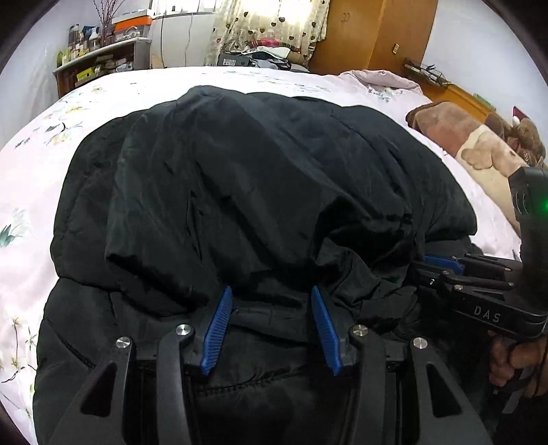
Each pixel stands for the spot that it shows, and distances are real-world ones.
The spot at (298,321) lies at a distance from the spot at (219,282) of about 4.7 centimeters.
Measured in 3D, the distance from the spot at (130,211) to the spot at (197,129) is 6.8 centimeters.
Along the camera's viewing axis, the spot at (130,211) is 9.3 centimeters out.
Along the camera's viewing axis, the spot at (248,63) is 118.2 centimeters out.
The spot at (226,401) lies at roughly 6.9 centimeters from the camera.
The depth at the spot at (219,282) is 10.9 centimeters.
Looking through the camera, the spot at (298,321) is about 10.6 centimeters away.
